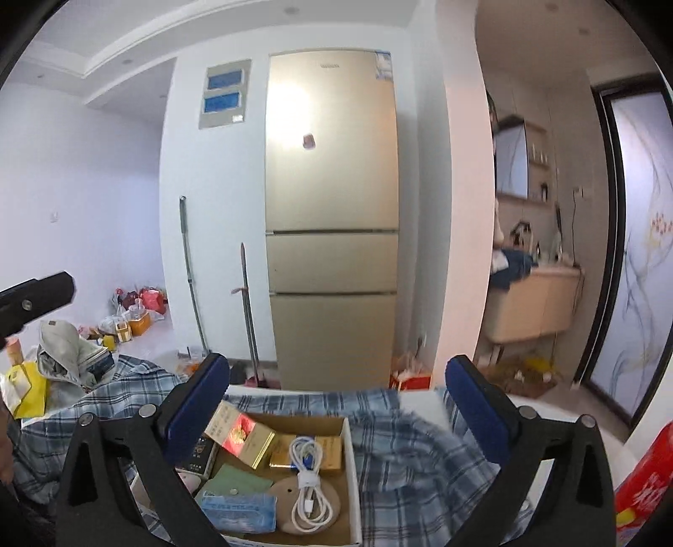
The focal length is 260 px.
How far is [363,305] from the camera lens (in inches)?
41.61

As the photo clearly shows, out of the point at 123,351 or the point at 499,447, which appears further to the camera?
the point at 123,351

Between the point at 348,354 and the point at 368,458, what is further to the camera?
the point at 348,354

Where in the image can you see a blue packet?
(239, 510)

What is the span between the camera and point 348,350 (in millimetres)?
1109

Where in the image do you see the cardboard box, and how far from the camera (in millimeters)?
(352,471), 223 millimeters

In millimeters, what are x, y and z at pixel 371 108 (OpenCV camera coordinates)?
(145, -687, 860)

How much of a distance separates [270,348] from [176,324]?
0.75 m

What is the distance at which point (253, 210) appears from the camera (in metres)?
1.46

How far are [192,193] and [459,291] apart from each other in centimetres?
166.0

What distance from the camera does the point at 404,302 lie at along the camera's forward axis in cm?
162.3

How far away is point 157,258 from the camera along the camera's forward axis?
9.552ft

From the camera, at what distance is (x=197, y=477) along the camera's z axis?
20.4 cm

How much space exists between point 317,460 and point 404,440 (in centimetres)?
12.3

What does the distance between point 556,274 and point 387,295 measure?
104.9cm

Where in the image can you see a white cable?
(309,484)

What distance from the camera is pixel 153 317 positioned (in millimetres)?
2340

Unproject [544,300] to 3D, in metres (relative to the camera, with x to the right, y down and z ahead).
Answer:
(1.201, 0.110, 1.121)

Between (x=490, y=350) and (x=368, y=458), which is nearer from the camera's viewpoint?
(x=368, y=458)

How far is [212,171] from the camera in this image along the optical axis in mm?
1396
